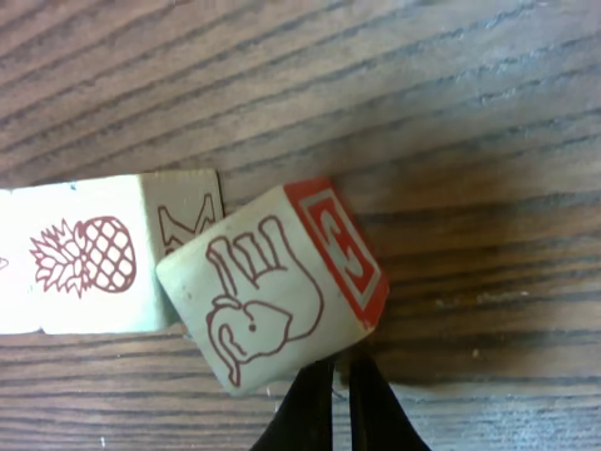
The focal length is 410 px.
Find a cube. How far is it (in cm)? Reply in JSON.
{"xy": [276, 286], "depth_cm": 6.9}
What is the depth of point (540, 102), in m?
0.084
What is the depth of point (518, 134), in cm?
8.6
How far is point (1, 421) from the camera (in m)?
0.132
